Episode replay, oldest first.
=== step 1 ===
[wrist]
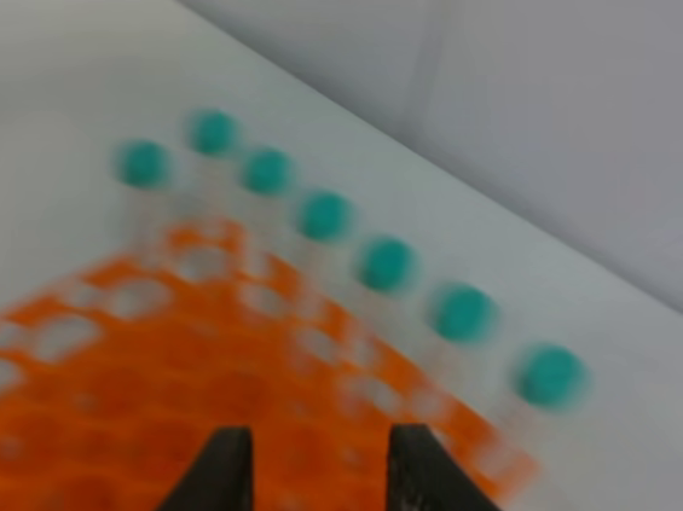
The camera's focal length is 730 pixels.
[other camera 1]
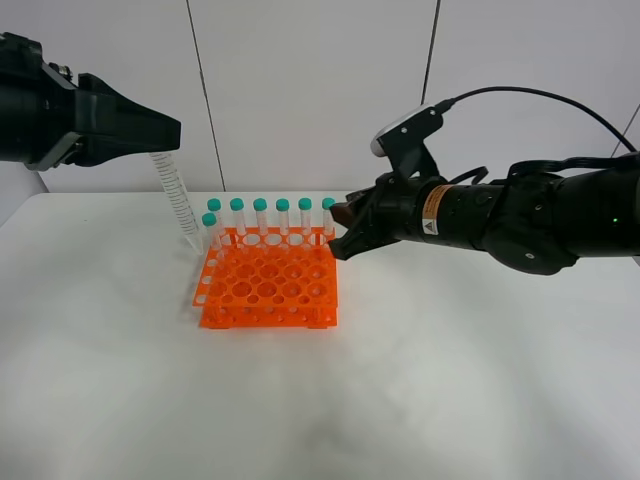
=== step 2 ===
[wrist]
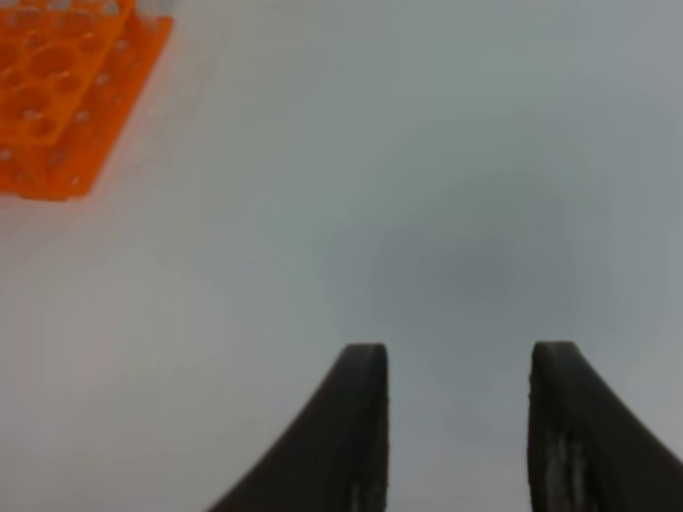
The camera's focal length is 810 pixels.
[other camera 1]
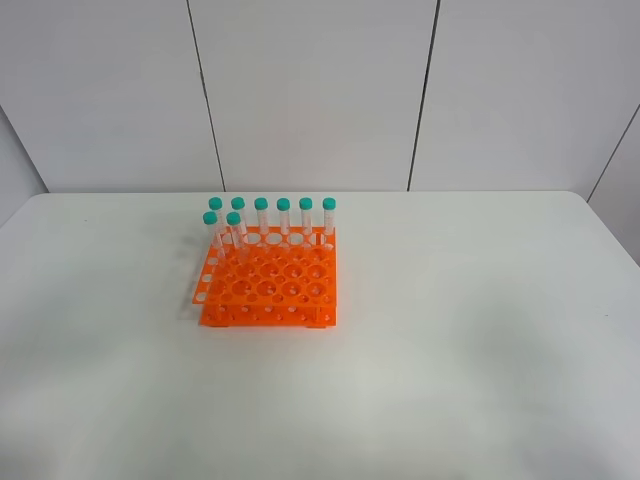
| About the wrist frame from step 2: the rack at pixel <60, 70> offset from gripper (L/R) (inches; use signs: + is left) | +8.1 |
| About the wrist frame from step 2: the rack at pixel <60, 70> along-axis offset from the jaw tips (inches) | 13.5 |
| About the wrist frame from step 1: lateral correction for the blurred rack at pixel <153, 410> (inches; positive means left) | +2.6 |
